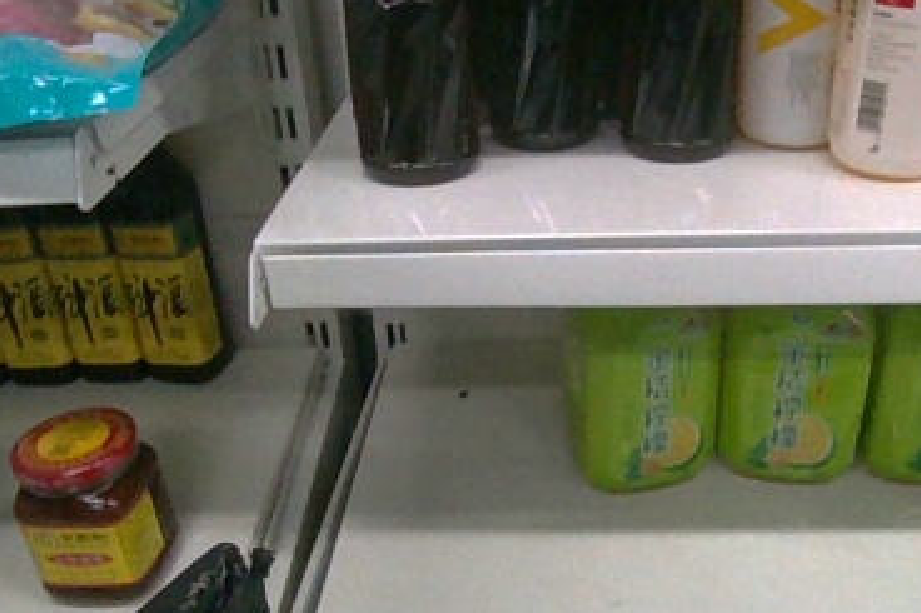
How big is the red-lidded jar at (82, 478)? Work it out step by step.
Actual size ≈ 12.0 cm
Endpoints: (61, 413), (122, 596)
Apparent size = sqrt((122 - 61)^2 + (596 - 413)^2) = 193 px
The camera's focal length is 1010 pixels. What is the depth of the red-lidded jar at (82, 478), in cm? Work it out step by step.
Distance = focal length * actual size / apparent size = 1010 * 12.0 / 193 = 62.8 cm
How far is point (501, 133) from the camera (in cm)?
58.5
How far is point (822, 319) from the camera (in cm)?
65.4
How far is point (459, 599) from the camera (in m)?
0.646
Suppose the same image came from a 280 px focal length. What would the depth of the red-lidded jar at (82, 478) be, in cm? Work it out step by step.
Distance = focal length * actual size / apparent size = 280 * 12.0 / 193 = 17.4 cm
